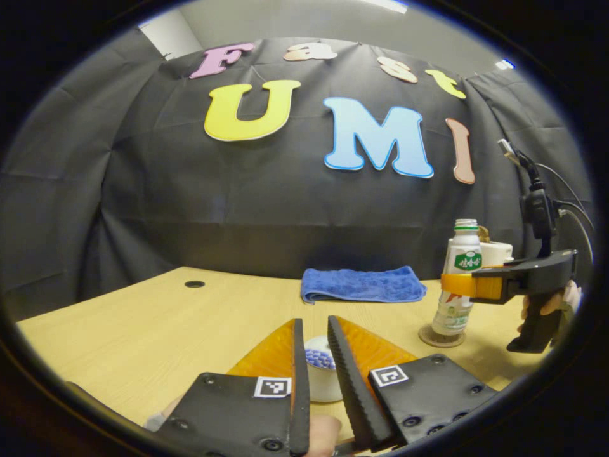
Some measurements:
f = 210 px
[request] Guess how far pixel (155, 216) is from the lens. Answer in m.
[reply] 0.578 m from the camera.
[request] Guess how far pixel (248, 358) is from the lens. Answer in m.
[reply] 0.082 m from the camera.
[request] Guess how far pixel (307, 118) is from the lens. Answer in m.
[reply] 0.593 m from the camera.
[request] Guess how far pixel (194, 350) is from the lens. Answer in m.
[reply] 0.210 m from the camera.
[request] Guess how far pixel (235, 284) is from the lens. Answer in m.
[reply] 0.546 m from the camera.
